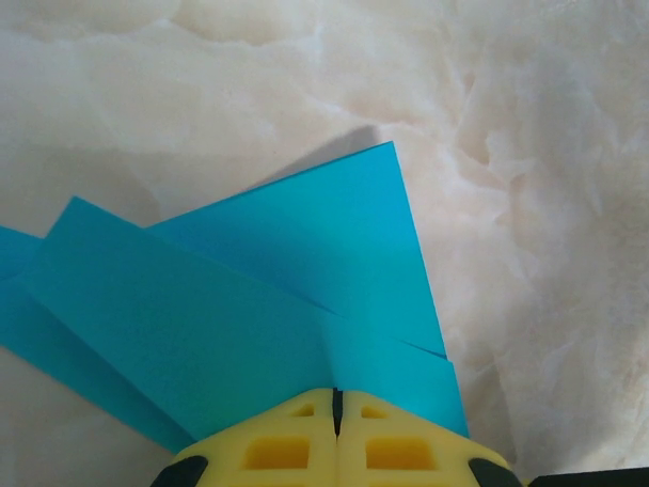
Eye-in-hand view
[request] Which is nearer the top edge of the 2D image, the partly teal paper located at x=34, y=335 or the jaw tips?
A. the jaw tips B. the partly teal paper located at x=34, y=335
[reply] B. the partly teal paper located at x=34, y=335
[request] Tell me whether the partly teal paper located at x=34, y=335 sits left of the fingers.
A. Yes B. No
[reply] A. Yes
